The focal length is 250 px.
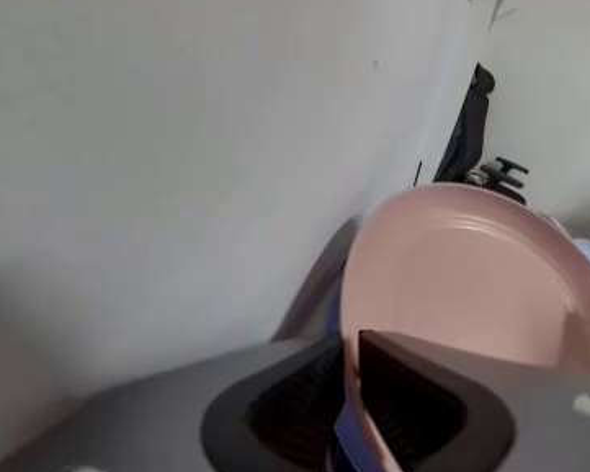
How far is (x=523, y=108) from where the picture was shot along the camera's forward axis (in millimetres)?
1030

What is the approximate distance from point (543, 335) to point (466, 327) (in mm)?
80

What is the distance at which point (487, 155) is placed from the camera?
1316 millimetres

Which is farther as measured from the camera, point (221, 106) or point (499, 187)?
point (499, 187)

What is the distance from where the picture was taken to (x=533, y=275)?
14.8cm

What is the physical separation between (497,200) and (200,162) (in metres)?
0.214

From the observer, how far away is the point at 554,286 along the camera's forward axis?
0.138 m

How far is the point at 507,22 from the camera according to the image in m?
0.807

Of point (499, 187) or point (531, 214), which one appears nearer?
point (531, 214)

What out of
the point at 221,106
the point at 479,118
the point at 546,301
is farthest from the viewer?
the point at 479,118

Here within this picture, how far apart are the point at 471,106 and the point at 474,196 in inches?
52.96

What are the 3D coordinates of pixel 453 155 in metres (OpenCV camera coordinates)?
(0.931, -0.470, 1.205)

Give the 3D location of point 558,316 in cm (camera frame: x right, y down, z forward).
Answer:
(21.2, 7.5, 13.0)

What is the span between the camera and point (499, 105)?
3.653ft

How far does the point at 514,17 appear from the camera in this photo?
2.513 feet

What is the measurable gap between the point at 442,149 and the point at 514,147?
2.601ft

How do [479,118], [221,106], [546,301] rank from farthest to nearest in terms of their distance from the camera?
[479,118]
[546,301]
[221,106]

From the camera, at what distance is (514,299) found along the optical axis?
145 millimetres

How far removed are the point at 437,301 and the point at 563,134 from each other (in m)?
1.971

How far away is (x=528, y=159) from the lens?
1.165 meters

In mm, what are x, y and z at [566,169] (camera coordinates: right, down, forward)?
(1867, -431, 1029)

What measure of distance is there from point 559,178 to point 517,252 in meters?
1.943

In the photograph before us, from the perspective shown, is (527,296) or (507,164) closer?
(527,296)
